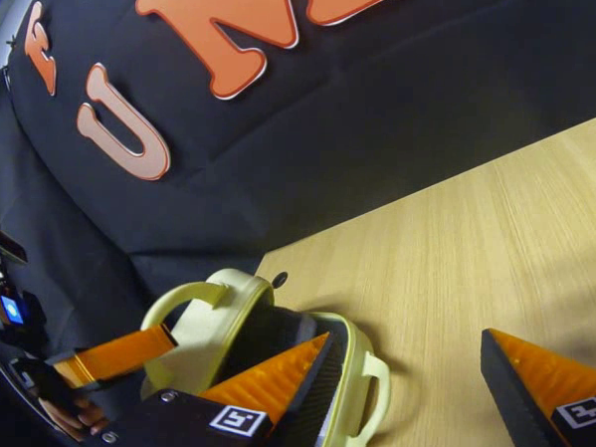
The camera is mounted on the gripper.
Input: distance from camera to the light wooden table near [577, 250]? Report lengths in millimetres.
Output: around 278 mm
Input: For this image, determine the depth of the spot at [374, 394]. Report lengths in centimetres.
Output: around 34 cm
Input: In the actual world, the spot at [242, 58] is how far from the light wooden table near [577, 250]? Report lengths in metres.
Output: around 0.57 m
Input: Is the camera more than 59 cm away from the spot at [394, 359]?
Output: no
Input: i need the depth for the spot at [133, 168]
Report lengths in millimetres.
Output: around 701 mm
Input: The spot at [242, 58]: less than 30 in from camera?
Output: yes
